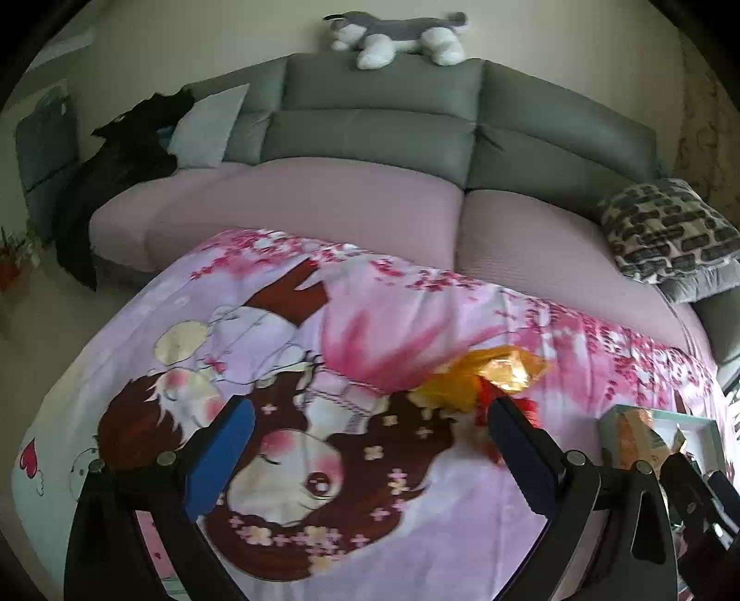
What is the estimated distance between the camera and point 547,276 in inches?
15.57

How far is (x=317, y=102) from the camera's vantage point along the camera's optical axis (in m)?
0.825

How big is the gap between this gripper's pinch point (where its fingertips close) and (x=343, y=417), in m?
0.098

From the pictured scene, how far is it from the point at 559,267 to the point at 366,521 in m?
0.478

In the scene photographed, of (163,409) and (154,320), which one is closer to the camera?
(163,409)

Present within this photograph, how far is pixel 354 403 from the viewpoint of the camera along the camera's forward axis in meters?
0.225

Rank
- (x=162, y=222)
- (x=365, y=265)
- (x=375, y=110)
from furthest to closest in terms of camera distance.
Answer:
(x=375, y=110) > (x=162, y=222) > (x=365, y=265)

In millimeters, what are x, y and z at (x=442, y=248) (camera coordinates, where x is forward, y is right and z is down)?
(479, 130, -122)

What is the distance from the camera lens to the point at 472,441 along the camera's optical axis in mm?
203

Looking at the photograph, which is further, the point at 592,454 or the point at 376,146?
the point at 376,146

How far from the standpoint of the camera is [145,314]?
0.269 meters

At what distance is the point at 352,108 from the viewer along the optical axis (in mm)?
796

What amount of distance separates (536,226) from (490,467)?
21.47 inches

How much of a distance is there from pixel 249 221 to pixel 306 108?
70.5cm

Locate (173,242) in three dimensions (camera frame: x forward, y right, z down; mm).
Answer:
(542, -465, -180)

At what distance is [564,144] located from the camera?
2.105 feet

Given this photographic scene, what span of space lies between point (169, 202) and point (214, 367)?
2.301 feet

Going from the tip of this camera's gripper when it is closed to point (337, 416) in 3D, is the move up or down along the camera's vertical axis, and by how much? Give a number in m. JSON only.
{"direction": "down", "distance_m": 0.043}

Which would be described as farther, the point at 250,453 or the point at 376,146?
the point at 376,146

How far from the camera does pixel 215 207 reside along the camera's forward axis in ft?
1.821

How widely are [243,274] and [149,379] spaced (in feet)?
0.578

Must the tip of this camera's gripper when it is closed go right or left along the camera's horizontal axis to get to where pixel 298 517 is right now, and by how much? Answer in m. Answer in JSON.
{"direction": "left", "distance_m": 0.049}

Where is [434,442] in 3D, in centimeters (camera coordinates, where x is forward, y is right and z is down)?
(20.4, 5.1, 9.7)

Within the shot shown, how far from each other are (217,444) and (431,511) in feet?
0.528

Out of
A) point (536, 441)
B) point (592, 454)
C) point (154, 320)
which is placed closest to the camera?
point (536, 441)

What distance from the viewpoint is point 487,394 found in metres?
0.179

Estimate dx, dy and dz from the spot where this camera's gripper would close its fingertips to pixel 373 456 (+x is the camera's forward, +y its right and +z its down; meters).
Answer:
(0.064, 0.003, 0.068)
